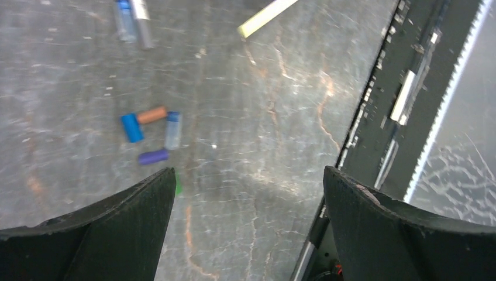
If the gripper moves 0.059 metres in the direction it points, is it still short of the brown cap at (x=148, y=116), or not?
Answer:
Yes
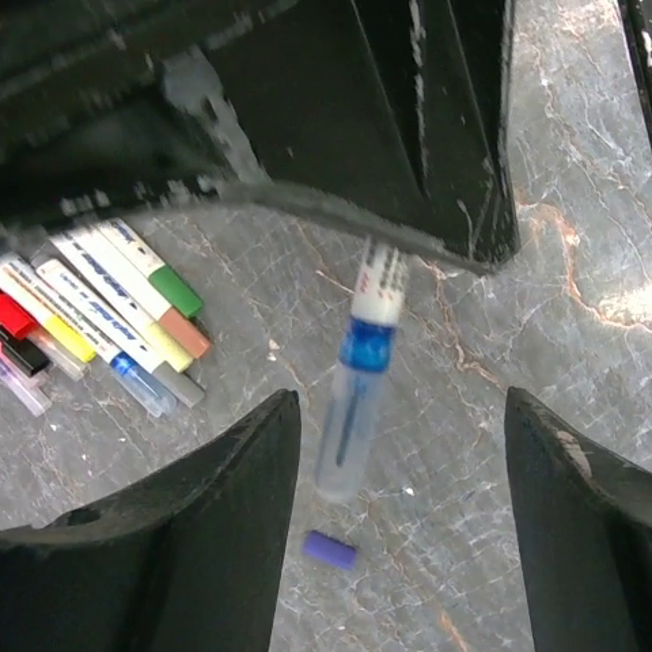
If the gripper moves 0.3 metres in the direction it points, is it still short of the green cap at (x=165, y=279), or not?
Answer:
No
